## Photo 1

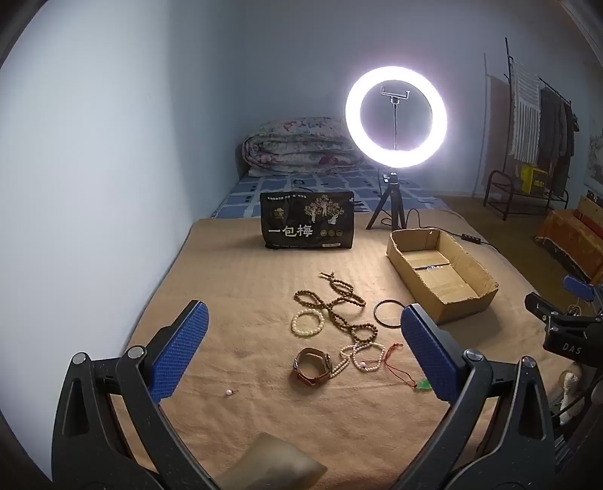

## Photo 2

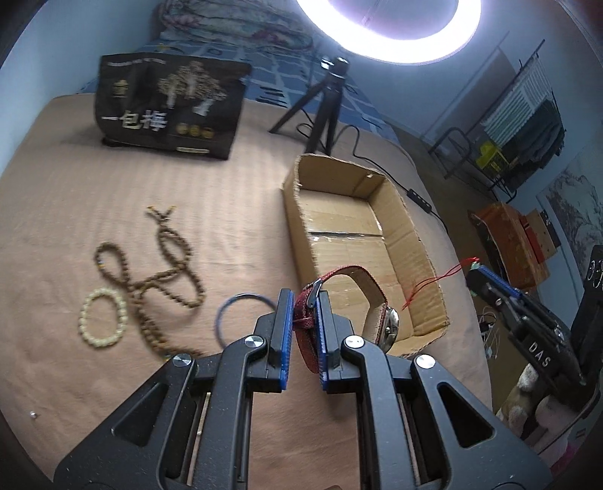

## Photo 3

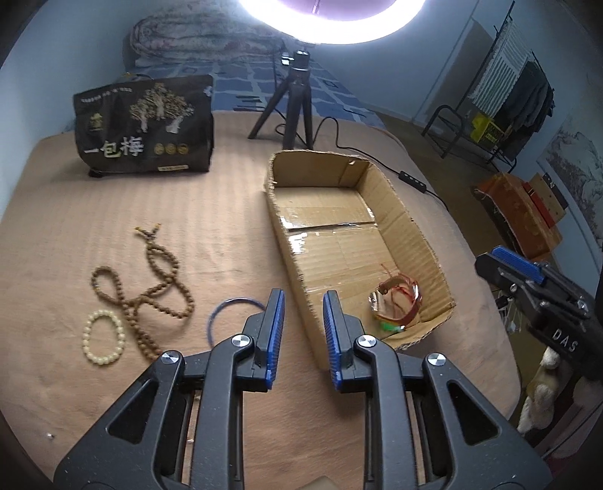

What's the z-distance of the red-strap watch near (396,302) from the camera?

Around 269mm.

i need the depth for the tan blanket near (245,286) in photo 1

Around 481mm.

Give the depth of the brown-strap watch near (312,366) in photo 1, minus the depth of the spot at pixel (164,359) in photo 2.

152mm.

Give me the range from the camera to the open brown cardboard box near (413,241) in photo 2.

Around 309mm.

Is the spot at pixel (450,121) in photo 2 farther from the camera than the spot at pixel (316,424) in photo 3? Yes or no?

Yes.

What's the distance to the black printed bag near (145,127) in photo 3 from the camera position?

Around 242mm.

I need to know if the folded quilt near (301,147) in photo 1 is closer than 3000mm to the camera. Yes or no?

Yes.

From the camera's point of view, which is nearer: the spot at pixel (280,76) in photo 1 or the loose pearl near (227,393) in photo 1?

The loose pearl near (227,393) in photo 1.

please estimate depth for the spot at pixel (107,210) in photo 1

Around 318mm.

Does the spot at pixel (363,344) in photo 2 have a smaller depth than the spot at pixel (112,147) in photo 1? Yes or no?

Yes.

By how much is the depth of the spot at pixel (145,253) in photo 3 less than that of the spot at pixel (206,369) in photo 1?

79mm.

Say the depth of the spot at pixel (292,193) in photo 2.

Around 277mm.

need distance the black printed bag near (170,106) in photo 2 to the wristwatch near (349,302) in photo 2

Around 348mm.

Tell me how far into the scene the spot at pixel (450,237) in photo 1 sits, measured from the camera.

Around 508mm.

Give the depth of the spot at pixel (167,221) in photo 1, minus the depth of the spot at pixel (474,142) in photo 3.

-957mm.

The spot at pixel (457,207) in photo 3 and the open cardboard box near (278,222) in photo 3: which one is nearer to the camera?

The open cardboard box near (278,222) in photo 3.

